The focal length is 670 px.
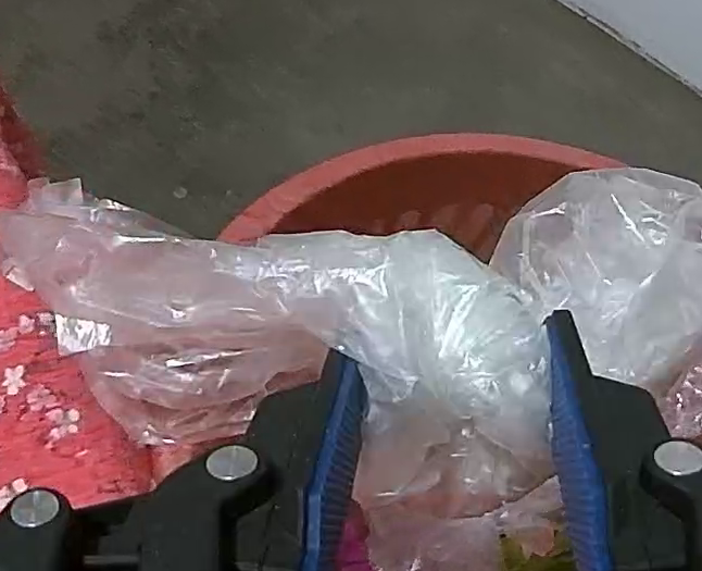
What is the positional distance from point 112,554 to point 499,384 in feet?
0.22

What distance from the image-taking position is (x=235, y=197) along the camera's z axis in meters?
0.95

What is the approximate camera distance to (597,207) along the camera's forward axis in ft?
0.43

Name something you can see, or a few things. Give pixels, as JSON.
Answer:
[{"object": "crumpled clear plastic bag", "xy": [353, 297]}]

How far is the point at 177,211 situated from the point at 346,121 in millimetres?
326

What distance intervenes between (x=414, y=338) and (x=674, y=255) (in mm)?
57

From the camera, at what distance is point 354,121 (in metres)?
1.07

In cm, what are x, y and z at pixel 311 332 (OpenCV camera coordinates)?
(-0.7, 0.8, 11.5)

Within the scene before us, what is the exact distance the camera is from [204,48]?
3.826 ft

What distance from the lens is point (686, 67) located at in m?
1.22

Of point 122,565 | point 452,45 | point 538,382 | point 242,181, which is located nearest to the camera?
point 122,565

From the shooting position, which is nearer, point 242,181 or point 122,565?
point 122,565

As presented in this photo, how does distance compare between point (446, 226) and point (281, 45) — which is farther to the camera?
point (281, 45)

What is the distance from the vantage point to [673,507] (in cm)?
7.1

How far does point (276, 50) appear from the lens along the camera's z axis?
46.47 inches

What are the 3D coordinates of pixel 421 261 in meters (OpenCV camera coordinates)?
(0.013, -0.004, 0.121)

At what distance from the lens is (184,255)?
125mm
